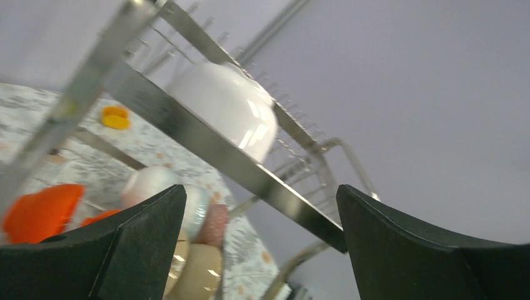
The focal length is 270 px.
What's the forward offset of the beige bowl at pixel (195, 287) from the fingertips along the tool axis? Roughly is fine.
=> 3 centimeters ahead.
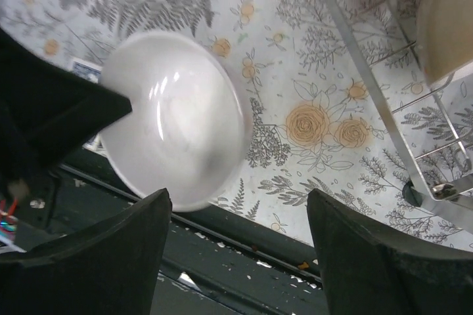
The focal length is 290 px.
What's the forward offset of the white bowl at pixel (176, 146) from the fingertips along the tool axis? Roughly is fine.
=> 7 centimeters ahead.
